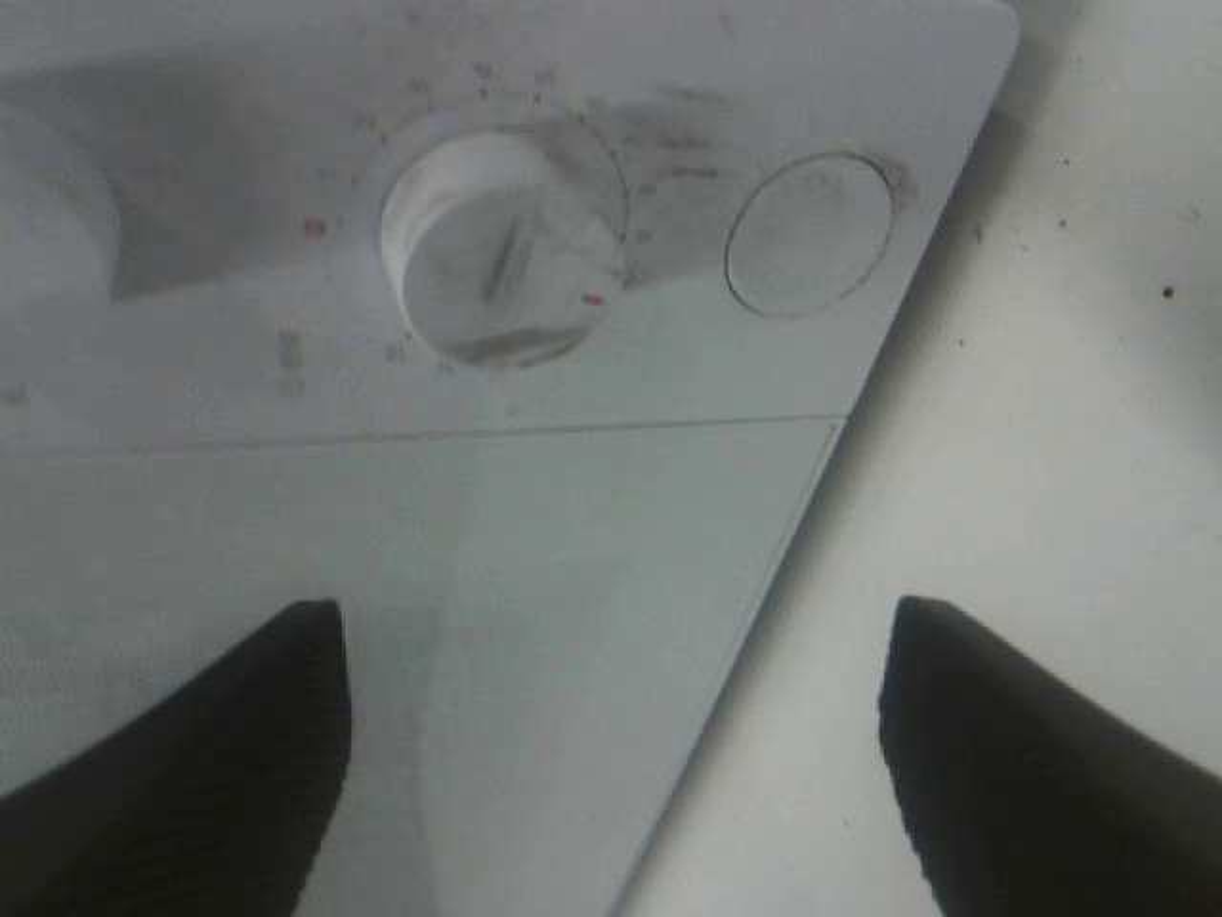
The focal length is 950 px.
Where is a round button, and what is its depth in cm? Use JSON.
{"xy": [808, 237], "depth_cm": 18.4}
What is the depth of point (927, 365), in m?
0.223
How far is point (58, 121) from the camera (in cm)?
13.1
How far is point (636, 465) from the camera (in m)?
0.211
